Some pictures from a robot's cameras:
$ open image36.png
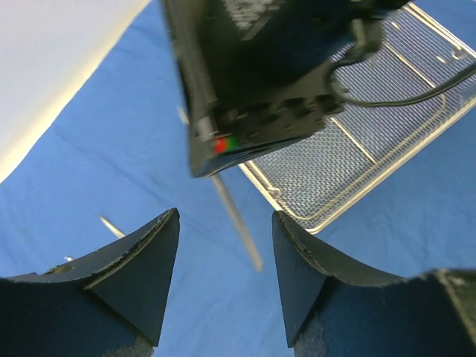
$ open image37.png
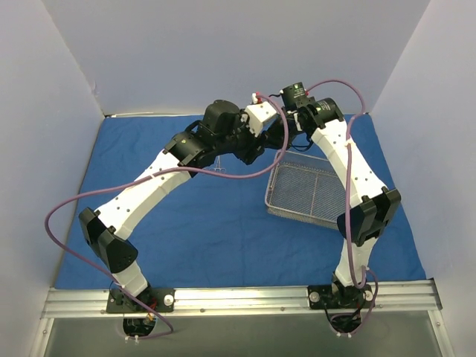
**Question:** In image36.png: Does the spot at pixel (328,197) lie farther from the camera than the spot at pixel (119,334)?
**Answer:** Yes.

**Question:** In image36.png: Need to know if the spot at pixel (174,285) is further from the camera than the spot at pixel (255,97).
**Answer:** Yes.

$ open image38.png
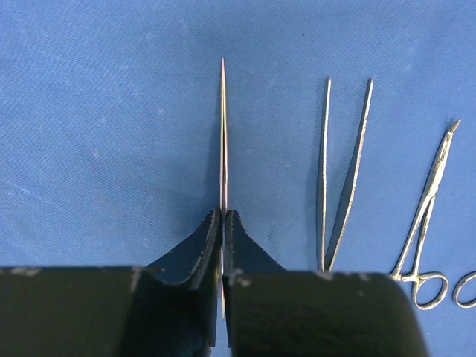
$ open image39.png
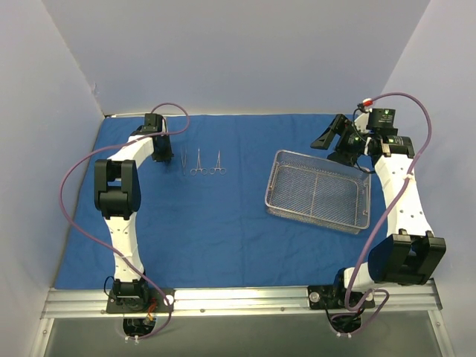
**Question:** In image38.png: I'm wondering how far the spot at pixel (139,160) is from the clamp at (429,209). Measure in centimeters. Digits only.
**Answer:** 16.5

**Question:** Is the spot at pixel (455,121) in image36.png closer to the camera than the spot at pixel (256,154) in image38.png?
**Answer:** No.

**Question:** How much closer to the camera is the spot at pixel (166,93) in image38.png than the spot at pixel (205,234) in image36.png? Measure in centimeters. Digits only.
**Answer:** 32.3

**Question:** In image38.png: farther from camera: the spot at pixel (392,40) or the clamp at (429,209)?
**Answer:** clamp at (429,209)

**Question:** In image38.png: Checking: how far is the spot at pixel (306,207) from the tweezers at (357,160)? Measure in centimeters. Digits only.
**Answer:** 3.7

